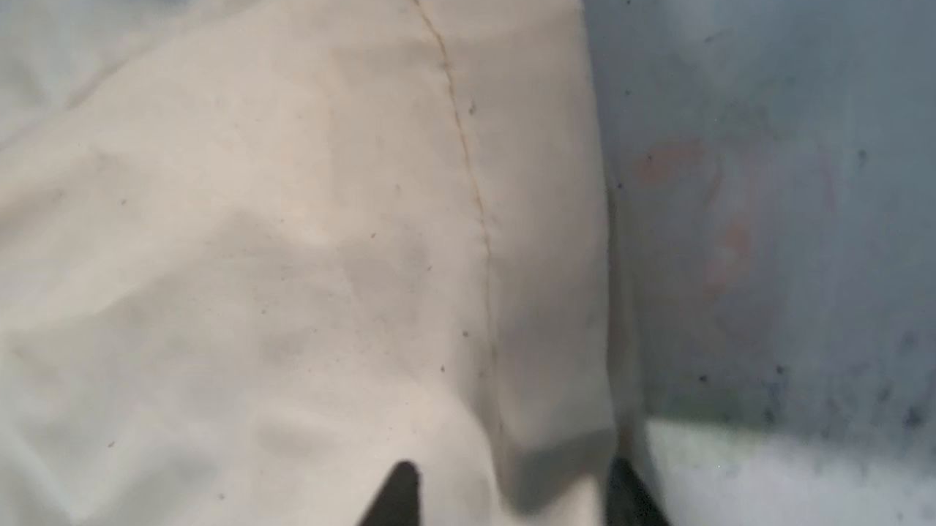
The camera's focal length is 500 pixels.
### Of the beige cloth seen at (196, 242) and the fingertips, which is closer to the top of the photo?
the beige cloth seen at (196, 242)

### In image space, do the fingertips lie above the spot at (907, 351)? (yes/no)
no

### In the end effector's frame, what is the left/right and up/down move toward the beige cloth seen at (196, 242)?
left: 0.073 meters, up: 0.025 meters

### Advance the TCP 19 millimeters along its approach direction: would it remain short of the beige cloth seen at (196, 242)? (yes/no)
yes

